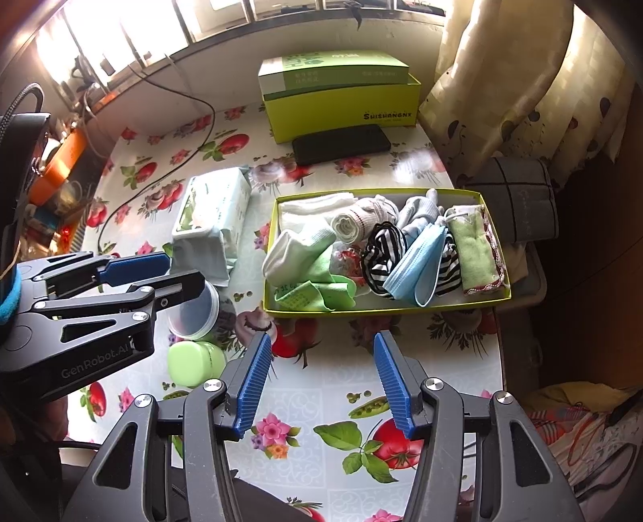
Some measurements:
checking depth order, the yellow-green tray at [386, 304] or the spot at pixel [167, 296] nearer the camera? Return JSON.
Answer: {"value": "spot at pixel [167, 296]"}
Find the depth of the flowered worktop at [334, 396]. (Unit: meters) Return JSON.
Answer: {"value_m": 0.244}
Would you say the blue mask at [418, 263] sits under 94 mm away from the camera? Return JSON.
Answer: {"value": false}
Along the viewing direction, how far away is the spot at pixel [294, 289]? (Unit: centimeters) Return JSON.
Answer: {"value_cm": 25.4}
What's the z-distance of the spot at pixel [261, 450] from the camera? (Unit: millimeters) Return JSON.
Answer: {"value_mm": 225}
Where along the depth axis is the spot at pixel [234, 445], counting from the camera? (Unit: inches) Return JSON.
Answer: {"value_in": 9.0}
